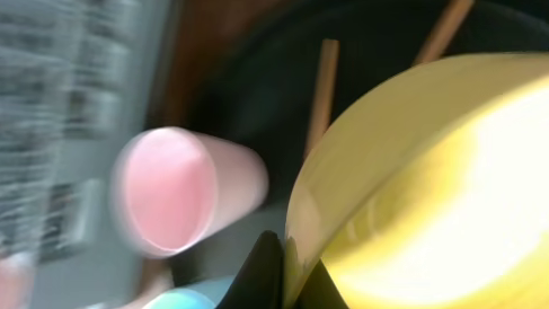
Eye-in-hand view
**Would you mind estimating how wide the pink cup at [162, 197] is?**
9.6 centimeters

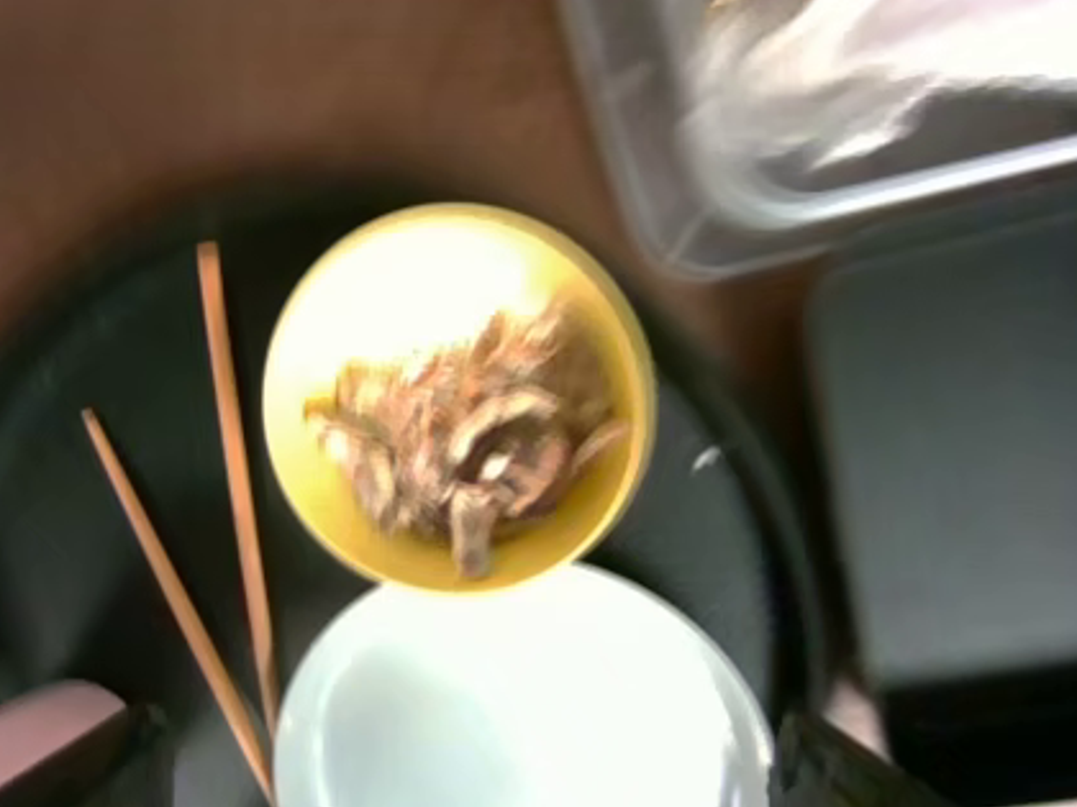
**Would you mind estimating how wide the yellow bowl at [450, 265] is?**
12.3 centimeters

